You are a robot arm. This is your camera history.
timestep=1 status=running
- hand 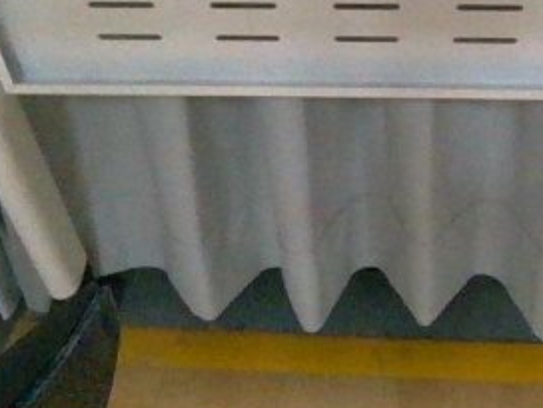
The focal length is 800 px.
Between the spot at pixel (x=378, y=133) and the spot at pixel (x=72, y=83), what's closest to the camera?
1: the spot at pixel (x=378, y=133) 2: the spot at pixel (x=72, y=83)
2

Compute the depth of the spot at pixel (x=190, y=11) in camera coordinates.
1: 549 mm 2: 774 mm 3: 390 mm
1

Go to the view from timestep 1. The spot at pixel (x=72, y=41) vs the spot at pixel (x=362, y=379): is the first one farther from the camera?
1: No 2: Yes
1

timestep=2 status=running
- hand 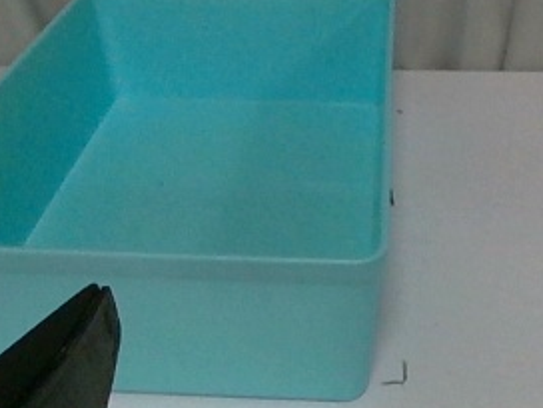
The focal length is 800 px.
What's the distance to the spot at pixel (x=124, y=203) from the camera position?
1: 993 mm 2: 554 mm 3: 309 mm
2

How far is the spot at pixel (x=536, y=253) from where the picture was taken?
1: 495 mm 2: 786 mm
1

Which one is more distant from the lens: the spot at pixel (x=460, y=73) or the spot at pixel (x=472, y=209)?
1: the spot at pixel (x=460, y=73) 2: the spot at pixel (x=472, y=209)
1

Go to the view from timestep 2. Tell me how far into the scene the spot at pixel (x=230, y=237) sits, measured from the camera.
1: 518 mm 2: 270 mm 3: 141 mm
1

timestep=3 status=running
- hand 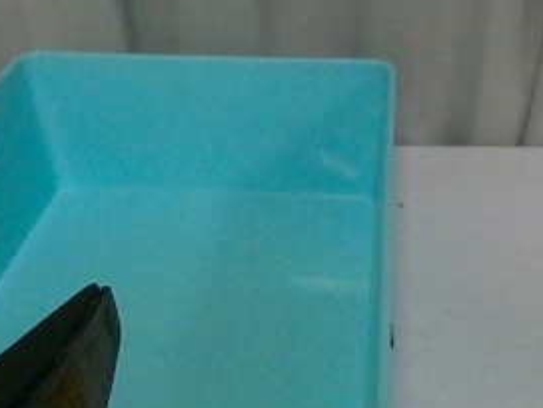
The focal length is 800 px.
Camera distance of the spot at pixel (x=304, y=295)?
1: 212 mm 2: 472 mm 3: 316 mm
2

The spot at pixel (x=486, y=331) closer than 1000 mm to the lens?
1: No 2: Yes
2

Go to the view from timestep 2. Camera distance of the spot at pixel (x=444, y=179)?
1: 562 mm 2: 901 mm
1

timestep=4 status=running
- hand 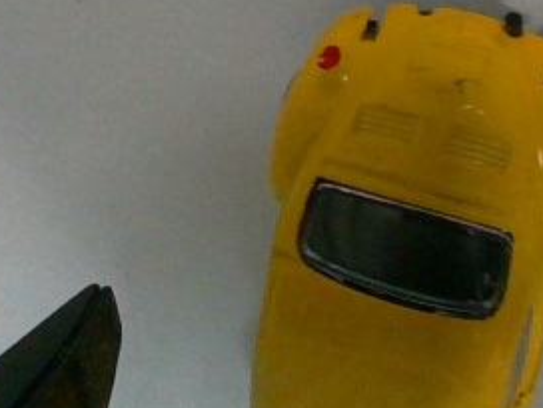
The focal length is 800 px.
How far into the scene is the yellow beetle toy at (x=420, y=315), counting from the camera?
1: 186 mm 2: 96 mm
2

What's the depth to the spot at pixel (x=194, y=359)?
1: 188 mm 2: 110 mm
1

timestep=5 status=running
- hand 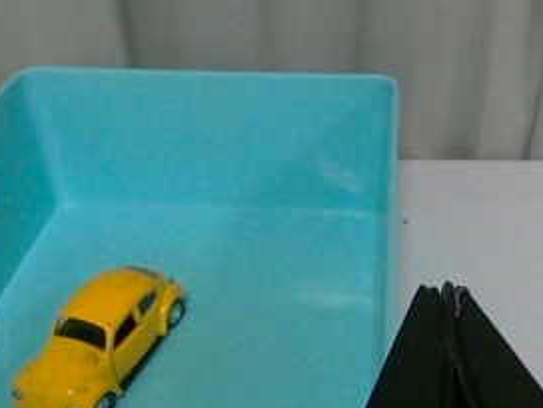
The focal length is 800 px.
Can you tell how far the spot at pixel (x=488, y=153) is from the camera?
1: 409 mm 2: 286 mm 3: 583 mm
3

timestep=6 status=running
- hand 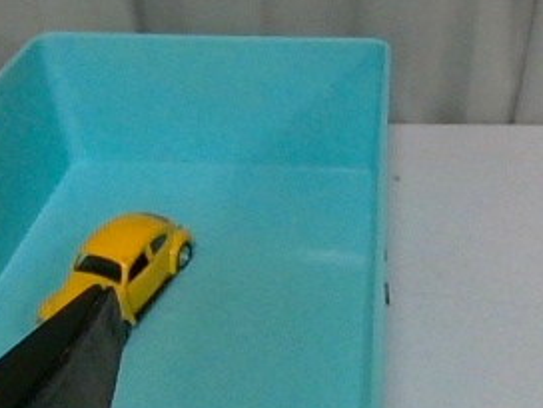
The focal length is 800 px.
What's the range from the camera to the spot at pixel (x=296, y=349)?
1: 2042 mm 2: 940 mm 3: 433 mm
3

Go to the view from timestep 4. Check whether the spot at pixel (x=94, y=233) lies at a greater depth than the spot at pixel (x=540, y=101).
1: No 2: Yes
2

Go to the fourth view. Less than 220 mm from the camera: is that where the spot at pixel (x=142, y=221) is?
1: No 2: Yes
2

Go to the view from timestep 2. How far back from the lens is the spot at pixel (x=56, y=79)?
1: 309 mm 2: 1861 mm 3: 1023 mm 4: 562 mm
4

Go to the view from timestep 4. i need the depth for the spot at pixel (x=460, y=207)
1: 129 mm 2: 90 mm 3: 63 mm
2

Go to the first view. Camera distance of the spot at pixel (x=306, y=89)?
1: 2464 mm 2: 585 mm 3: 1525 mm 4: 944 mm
2

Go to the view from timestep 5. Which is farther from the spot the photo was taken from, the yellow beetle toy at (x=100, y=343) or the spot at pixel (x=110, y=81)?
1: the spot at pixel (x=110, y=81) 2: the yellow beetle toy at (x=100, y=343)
1

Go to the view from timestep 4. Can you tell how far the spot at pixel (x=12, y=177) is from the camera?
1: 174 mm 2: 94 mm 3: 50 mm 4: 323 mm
1

